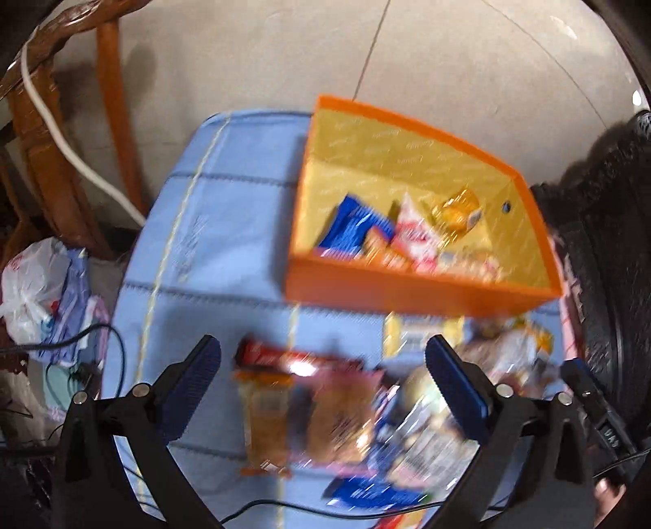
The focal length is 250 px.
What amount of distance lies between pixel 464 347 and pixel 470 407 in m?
0.223

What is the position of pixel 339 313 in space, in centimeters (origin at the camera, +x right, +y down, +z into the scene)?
(1.9, 4.7, 25.4)

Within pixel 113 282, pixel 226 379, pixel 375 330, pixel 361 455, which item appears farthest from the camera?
pixel 113 282

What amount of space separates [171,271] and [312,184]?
0.206 m

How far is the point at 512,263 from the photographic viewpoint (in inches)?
11.75

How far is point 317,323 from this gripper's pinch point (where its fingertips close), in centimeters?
11.7

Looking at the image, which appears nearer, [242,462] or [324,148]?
[242,462]

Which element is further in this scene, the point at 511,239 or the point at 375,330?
the point at 511,239

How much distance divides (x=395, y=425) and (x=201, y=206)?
1.052 feet

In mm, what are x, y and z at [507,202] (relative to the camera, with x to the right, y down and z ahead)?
(302, -106, 315)

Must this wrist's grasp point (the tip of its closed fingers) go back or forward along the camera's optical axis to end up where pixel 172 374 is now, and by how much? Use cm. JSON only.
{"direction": "back", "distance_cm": 6.0}

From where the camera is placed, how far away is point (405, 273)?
160 millimetres

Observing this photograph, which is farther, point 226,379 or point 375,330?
point 375,330

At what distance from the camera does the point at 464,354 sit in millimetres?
236

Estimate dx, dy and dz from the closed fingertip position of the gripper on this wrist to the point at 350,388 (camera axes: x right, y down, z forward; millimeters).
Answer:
(25, 68, 65)

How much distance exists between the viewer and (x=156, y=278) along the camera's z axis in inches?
9.05

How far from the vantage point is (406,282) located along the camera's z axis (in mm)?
172

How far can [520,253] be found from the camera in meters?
0.285

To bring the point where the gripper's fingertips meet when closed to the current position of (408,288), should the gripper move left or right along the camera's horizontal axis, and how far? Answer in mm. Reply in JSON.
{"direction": "right", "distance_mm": 66}

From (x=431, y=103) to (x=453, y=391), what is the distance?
0.405 metres

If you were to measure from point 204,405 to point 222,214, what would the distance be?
0.696ft

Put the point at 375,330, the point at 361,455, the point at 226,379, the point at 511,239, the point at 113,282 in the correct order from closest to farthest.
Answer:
the point at 361,455 → the point at 226,379 → the point at 375,330 → the point at 511,239 → the point at 113,282

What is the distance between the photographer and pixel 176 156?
433 mm

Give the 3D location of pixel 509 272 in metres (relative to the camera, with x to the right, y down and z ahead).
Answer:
(0.286, 0.007, 0.303)

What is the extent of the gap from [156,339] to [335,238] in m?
0.210

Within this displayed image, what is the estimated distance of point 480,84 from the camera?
25.0 cm

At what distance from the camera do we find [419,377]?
0.210 meters
